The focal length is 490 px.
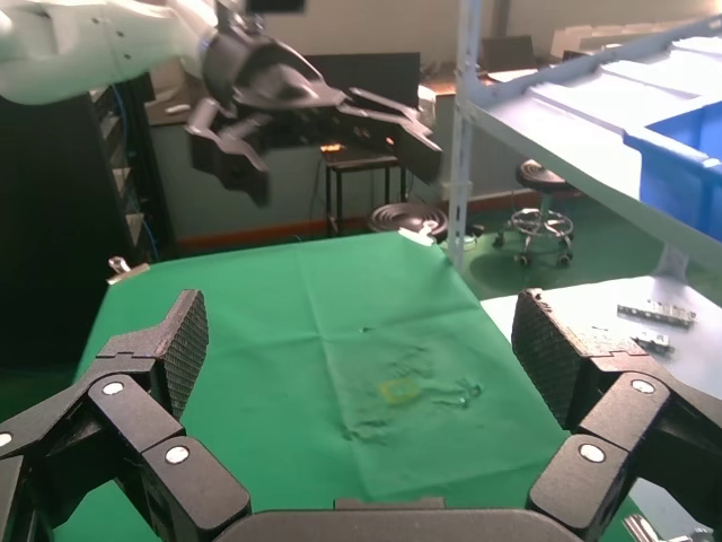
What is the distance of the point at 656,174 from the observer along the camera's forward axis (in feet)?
1.34

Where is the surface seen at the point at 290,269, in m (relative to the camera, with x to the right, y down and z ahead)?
(-0.127, -0.003, 0.873)

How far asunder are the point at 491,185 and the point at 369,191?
2.655ft

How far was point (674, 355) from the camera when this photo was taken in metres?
0.81

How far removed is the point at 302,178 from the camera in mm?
2473

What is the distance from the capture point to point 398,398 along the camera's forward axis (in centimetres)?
61.4

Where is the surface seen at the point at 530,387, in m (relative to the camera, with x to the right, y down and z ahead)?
(0.212, 0.147, 0.627)

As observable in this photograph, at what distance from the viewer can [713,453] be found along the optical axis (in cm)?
9.2

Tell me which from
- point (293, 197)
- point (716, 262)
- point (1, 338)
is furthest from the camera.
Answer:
point (293, 197)

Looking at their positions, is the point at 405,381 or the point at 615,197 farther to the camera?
the point at 405,381

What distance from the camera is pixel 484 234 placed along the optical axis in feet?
9.01

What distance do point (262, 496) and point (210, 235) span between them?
2.15 metres

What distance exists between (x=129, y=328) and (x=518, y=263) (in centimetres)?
213.2

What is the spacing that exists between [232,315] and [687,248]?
0.59 meters

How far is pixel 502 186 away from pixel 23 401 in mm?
2628

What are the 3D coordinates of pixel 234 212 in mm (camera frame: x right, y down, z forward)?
(-648, -295, 2473)

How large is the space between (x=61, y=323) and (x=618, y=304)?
1843 mm

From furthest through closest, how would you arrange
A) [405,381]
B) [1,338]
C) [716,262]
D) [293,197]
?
1. [293,197]
2. [1,338]
3. [405,381]
4. [716,262]

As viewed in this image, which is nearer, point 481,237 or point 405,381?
point 405,381

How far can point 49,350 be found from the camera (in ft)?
6.08

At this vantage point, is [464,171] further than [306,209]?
No

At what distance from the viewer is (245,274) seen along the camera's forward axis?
85.6cm

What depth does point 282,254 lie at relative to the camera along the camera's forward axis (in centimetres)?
91.2
